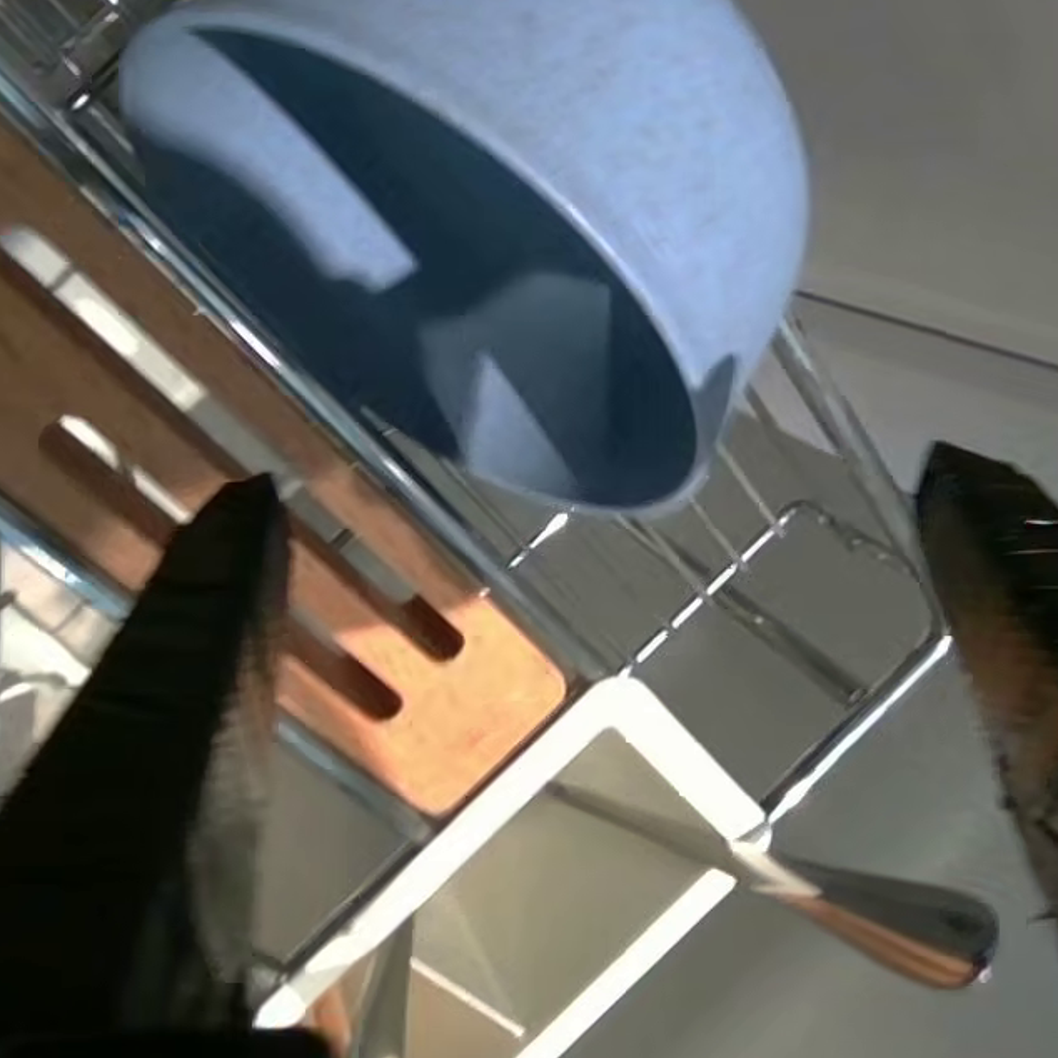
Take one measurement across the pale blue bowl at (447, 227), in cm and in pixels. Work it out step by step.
Physical size ≈ 9.6 cm
Endpoints: (169, 227), (806, 227)
Size in the image = 806 - 169 = 637 px
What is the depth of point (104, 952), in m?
0.066
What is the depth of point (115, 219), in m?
0.163
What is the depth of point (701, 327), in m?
0.140
